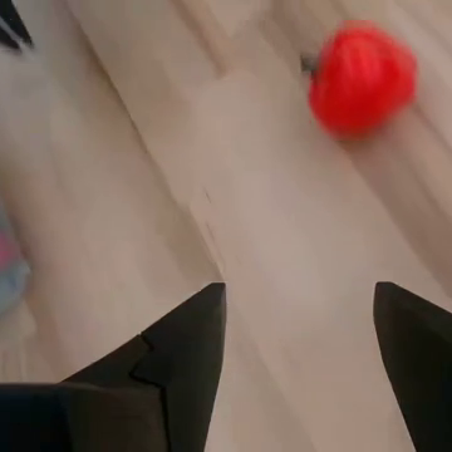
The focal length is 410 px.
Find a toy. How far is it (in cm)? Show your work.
Position in the image: (362, 70)
Endpoints: (314, 114), (400, 44)
Apparent size = √((400 − 314)² + (114 − 44)²) = 111 px
Physical size ≈ 5.9 cm
Depth = focal length × physical size ÷ apparent size = 410 × 5.9 ÷ 111 = 21.8 cm
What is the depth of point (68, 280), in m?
0.295
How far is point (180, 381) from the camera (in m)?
0.065
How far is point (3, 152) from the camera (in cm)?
33.3
